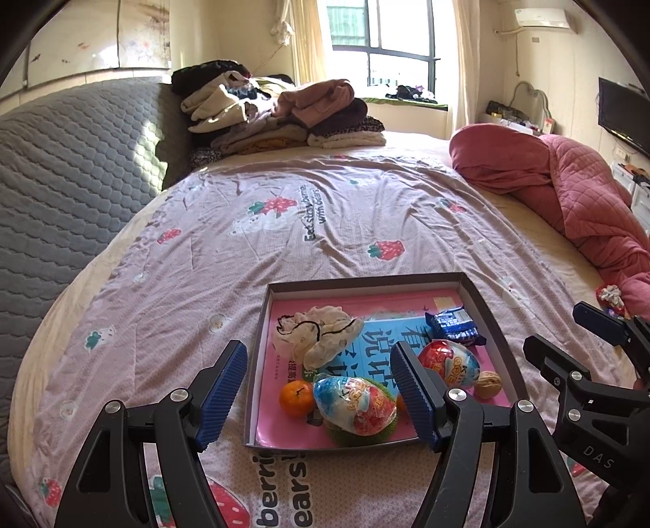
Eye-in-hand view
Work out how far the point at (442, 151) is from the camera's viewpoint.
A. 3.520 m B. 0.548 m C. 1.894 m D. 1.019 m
D
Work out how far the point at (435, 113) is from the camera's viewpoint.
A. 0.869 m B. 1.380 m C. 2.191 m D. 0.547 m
C
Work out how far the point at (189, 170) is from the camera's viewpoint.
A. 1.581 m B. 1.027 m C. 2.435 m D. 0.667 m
B
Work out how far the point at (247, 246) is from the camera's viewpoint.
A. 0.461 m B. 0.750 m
A
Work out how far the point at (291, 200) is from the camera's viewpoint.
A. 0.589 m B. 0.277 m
A
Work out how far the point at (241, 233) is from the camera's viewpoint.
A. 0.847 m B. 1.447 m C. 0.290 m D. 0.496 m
D
